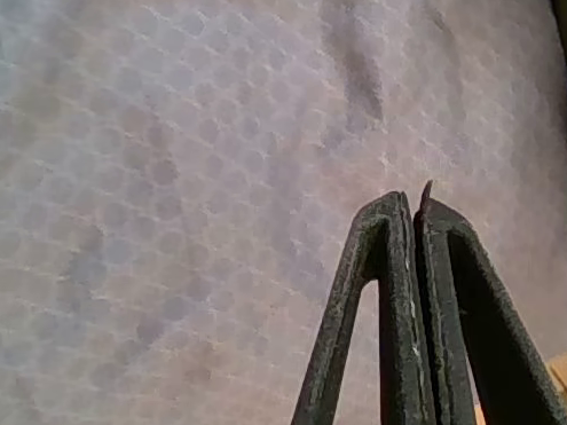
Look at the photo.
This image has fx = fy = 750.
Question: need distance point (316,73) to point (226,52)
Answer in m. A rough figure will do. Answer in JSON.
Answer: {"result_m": 0.03}

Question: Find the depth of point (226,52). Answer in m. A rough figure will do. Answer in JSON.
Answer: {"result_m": 0.20}

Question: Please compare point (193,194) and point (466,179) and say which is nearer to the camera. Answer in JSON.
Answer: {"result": "point (193,194)"}

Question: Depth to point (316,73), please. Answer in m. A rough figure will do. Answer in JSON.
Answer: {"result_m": 0.22}

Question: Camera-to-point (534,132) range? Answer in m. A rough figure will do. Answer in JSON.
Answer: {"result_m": 0.27}

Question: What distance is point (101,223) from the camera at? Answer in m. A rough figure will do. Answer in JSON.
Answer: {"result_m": 0.19}

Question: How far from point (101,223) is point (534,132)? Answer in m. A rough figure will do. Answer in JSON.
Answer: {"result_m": 0.17}

